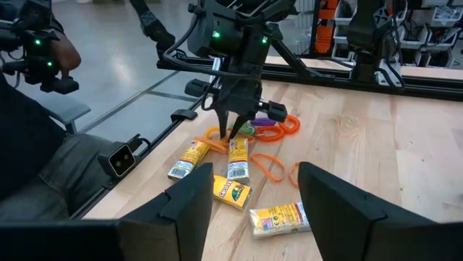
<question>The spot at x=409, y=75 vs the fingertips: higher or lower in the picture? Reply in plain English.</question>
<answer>The spot at x=409, y=75 is higher in the picture.</answer>
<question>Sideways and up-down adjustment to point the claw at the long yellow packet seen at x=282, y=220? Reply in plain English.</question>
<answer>5.2 centimetres right and 15.2 centimetres down to line up with the long yellow packet seen at x=282, y=220.</answer>
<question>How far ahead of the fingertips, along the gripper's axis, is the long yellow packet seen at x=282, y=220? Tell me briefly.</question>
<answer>I'd say 14.1 centimetres.</answer>
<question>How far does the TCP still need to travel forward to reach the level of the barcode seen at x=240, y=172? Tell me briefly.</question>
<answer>Around 22.4 centimetres to go.</answer>
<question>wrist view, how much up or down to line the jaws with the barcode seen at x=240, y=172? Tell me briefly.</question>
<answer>Approximately 13.3 centimetres down.</answer>
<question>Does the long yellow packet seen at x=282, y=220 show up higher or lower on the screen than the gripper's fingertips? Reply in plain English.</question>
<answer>The long yellow packet seen at x=282, y=220 is lower in the image.</answer>
